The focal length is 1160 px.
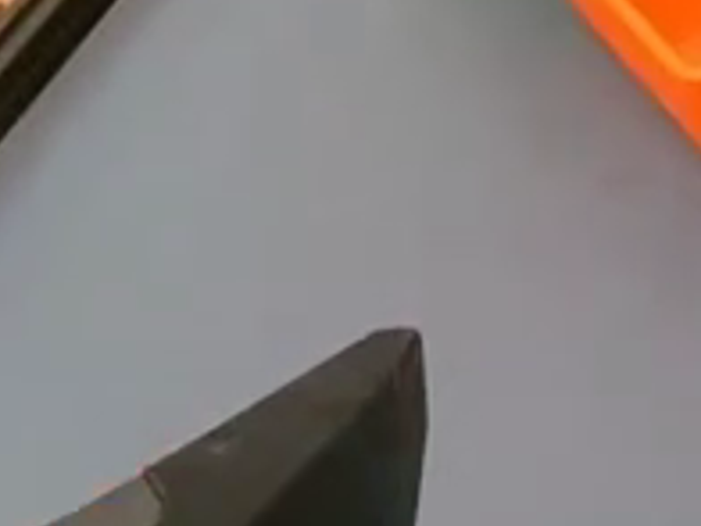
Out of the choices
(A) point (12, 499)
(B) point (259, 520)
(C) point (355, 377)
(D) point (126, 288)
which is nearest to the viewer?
(B) point (259, 520)

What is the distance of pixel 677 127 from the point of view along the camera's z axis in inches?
13.68

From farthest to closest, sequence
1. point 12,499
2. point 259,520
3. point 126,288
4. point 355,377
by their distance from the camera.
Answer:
point 126,288 > point 12,499 > point 355,377 > point 259,520

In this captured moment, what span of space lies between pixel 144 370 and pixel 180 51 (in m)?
0.128

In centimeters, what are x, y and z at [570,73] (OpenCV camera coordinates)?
(7.2, -6.2, 37.2)

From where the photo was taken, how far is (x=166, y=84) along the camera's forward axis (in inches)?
16.62

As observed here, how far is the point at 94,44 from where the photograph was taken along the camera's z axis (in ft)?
1.459

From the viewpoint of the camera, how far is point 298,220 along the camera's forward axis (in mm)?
371

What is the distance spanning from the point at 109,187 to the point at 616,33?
0.175 m

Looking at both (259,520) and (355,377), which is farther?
(355,377)

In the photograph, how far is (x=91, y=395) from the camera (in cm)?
35.8

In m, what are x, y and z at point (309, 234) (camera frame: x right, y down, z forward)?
(-0.011, -0.009, 0.367)

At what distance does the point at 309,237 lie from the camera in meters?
0.366

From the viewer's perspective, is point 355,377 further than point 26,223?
No

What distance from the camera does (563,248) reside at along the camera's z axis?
1.103ft

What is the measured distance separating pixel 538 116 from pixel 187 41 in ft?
0.450

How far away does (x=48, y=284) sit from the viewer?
0.387m

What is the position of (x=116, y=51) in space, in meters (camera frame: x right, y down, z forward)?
(-0.081, -0.076, 0.439)

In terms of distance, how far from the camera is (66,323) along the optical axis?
1.231 feet

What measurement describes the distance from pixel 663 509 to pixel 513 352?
6.2cm

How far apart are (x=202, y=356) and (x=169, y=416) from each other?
20 mm

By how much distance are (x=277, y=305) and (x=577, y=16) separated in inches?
5.48
